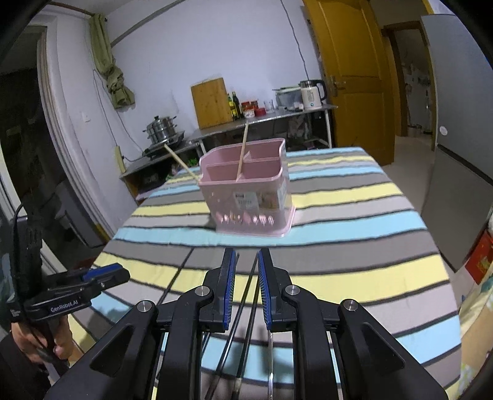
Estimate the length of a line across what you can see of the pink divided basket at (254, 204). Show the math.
Real span ≈ 16.9 cm
Edges: (239, 144), (252, 234)
Apparent span = √((252 − 239)² + (234 − 144)²) = 91 px
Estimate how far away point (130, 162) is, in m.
1.47
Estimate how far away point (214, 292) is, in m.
0.08
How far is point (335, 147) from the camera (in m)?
1.51
